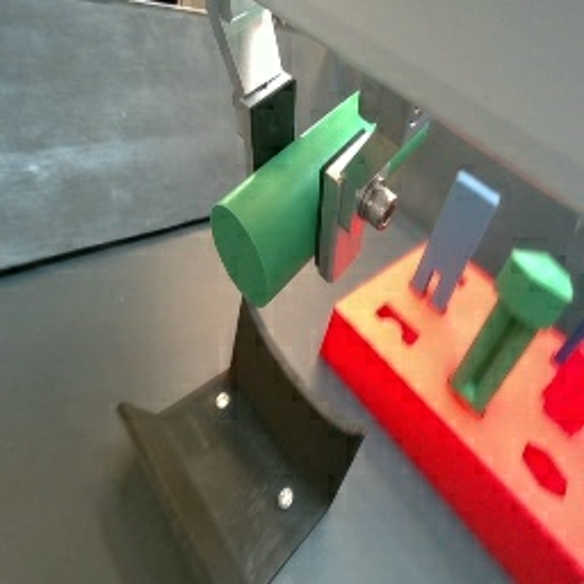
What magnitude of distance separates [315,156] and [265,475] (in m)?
0.192

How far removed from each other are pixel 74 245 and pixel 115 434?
0.549 feet

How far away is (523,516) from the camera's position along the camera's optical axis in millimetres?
253

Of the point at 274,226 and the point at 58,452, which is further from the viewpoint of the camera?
the point at 58,452

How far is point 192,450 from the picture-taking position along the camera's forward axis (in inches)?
10.19

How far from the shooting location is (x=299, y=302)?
1.329 ft

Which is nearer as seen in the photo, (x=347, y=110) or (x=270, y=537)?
(x=347, y=110)

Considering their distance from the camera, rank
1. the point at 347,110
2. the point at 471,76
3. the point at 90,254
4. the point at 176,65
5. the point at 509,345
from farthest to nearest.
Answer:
the point at 176,65, the point at 90,254, the point at 509,345, the point at 347,110, the point at 471,76

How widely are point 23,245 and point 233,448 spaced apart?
0.240 meters

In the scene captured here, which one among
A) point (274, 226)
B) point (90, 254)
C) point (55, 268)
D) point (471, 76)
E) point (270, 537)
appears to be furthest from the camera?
point (90, 254)

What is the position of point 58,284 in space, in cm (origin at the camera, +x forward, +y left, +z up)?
(32.8, 21.1, 0.6)

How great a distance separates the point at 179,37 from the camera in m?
0.450

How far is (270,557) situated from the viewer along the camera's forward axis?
0.229 metres

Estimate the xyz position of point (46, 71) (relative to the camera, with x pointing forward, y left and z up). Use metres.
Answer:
(0.352, 0.238, 0.165)

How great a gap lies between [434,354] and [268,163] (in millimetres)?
254

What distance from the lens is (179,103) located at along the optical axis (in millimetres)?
440

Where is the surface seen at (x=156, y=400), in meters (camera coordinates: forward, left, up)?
(0.283, 0.103, -0.065)

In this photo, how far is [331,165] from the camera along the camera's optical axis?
0.391 feet

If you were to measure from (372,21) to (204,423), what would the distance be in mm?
248

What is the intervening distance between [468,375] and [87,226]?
1.223 ft

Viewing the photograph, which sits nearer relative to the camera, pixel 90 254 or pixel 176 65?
pixel 90 254

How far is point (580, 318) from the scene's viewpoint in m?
0.475

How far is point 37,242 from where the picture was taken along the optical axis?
12.98 inches
